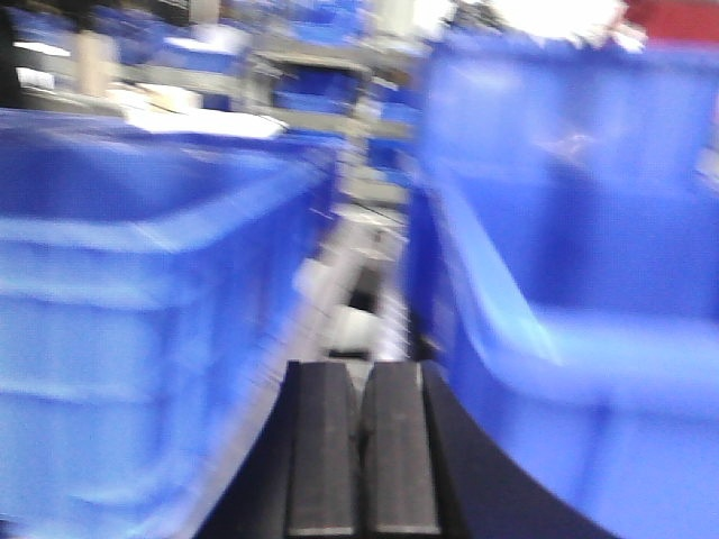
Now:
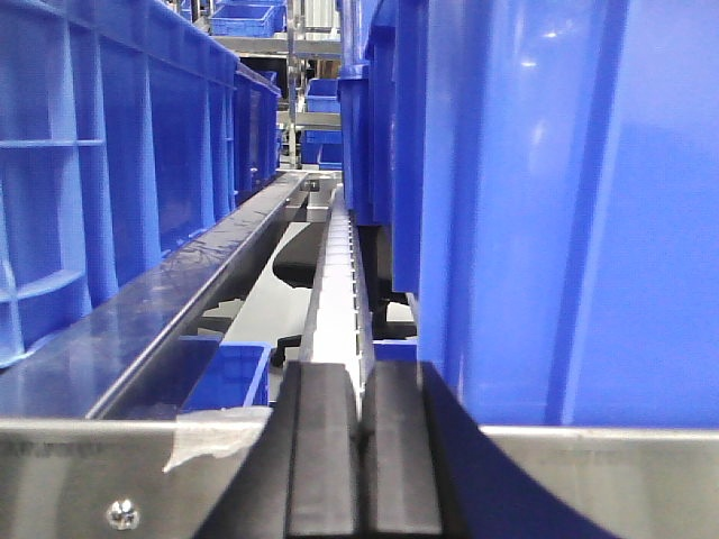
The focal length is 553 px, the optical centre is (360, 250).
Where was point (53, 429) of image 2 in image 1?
out of view
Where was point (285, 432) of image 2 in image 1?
on the gripper
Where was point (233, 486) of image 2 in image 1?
on the gripper
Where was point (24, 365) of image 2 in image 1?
[165, 538]
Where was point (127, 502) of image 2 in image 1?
out of view
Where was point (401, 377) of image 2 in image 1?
on the gripper
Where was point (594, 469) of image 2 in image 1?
out of view
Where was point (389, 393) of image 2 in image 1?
on the gripper
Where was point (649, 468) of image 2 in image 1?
out of view
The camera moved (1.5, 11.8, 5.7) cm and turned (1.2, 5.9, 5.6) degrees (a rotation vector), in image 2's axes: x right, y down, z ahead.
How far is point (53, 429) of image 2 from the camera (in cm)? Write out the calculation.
Same point in image 1: out of view, so can't triangulate
Depth ≈ 18.4 cm
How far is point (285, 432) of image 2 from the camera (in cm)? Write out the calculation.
Same point in image 1: it moves with the camera, so can't triangulate
Depth ≈ 8.6 cm
